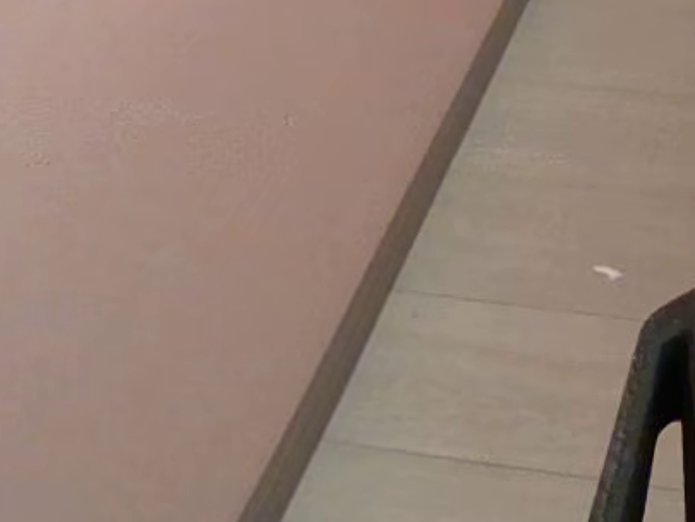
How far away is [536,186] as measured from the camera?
122.7 cm

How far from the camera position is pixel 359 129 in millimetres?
1059

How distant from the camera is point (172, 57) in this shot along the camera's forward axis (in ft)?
2.545

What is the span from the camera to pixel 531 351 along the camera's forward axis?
1048 mm

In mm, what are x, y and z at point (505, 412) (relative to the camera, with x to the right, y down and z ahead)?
(142, 136, 1000)

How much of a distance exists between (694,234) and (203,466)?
566 millimetres

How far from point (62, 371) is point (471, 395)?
0.429 m

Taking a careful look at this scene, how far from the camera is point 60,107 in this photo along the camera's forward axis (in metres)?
0.682

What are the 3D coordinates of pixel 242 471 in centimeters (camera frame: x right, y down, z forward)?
(-7.7, 16.4, 90.1)

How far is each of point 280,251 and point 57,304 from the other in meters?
0.273

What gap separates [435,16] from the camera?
1209 millimetres

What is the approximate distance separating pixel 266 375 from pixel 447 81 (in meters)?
0.471

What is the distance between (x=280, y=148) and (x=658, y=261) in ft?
1.349

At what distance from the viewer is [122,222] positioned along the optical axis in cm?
73.6

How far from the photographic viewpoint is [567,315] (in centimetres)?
107.7

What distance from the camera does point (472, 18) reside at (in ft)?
4.294

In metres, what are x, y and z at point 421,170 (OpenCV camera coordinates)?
(0.081, -0.093, 1.198)
